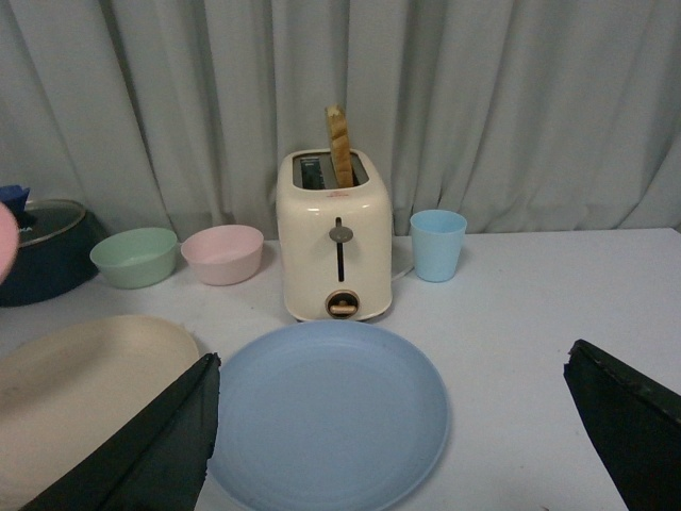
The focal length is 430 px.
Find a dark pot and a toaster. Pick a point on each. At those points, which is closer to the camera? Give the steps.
Dark pot: pixel (60, 233), depth: about 57.7 cm
Toaster: pixel (334, 228), depth: about 43.6 cm
Comparison: 43.6 < 57.7
Closer: toaster
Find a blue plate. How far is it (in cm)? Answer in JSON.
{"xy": [334, 409], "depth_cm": 40.5}
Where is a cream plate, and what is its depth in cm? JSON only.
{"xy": [75, 385], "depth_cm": 43.9}
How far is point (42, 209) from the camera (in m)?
0.637
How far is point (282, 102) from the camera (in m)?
0.577
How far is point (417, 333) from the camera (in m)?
0.508
